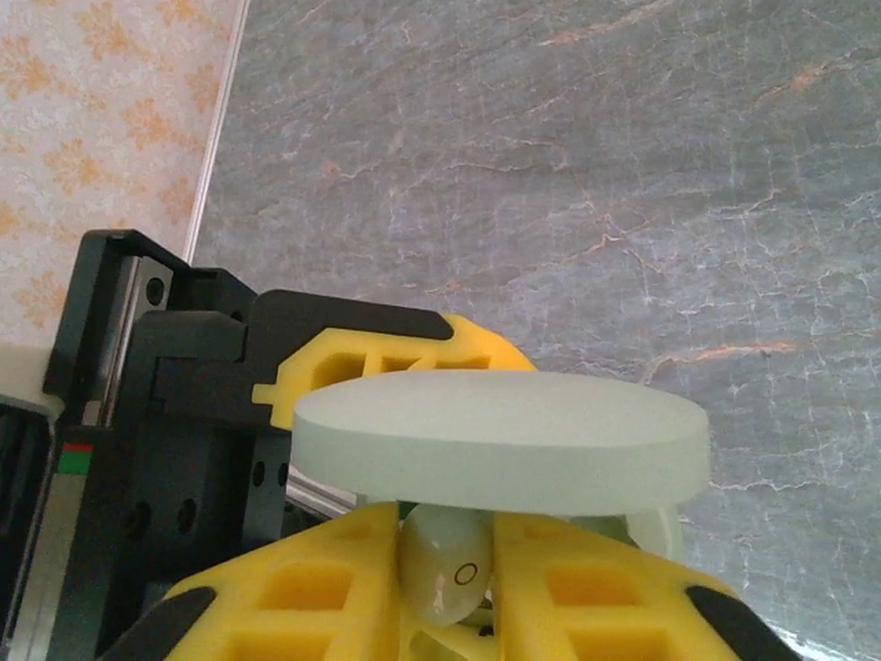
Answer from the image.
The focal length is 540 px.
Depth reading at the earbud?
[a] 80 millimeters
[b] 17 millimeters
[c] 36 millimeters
a

